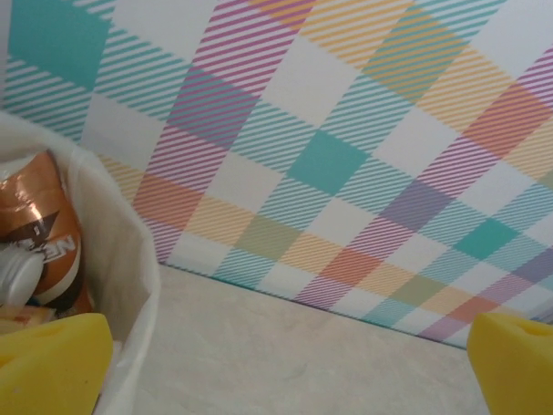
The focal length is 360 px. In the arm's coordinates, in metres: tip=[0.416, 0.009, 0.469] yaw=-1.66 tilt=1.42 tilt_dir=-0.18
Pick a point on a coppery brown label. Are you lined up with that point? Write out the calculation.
Coppery brown label: pixel (48, 237)
Spot straight below the gripper: below the picture
Gap right in the picture ≈ -0.100 m
Gap up in the picture ≈ 0.134 m
Picture right, in the arm's axes = (cos(yaw), sin(yaw)) = (cos(-1.66), sin(-1.66)) = (-0.089, -0.996)
Picture up, in the arm's axes = (-sin(yaw), cos(yaw)) = (0.996, -0.089)
Move = gap right × picture right + gap up × picture up = -0.100 × (-0.089, -0.996) + 0.134 × (0.996, -0.089) = (0.142, 0.088) m
New position = tip + move = (0.416, 0.009) + (0.142, 0.088) = (0.558, 0.097) m
Distance to move = √(0.142² + 0.088²) = 0.167 m
Lined up (within 0.02 m)? 0.167 ≥ 0.02, so no
